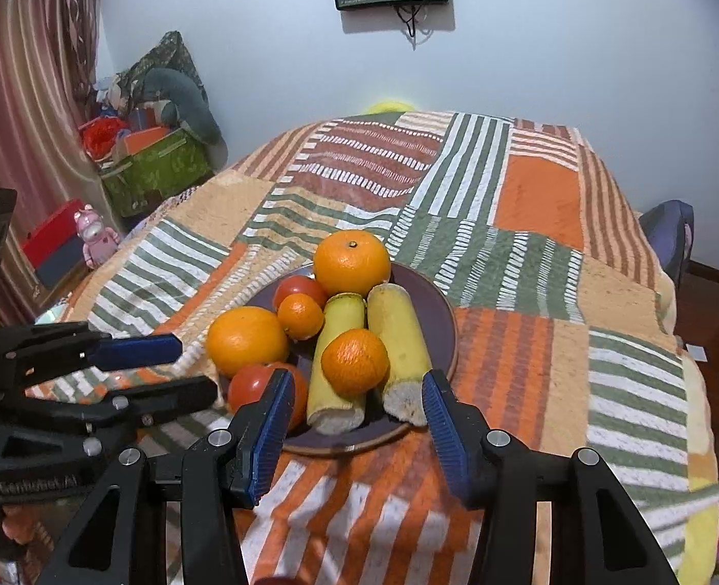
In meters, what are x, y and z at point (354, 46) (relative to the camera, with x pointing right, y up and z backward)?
(-0.014, 0.924, -0.925)

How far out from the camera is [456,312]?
265 millimetres

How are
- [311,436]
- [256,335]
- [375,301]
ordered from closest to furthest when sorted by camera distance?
1. [311,436]
2. [256,335]
3. [375,301]

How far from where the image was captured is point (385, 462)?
17.0cm

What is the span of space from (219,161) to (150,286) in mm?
1430

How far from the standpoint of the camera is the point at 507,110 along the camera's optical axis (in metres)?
0.929

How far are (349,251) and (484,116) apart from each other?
42.4cm

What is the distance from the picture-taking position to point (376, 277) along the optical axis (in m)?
0.253

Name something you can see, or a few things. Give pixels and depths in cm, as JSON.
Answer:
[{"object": "small orange", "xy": [355, 360], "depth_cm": 15.9}, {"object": "big tomato", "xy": [248, 387], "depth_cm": 17.3}, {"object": "dark plate", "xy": [437, 315], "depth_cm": 24.1}]

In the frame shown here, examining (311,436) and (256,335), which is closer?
(311,436)

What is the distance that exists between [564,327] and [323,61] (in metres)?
1.253

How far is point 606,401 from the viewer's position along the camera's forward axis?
167 millimetres

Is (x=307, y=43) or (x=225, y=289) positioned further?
(x=307, y=43)

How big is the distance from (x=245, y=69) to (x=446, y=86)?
856 mm

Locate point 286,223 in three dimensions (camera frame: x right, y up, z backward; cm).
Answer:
(-8.9, 8.5, -37.8)

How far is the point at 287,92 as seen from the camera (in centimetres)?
112.8

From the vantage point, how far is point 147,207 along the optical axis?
1.181 meters

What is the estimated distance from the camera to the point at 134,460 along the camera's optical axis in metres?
0.058
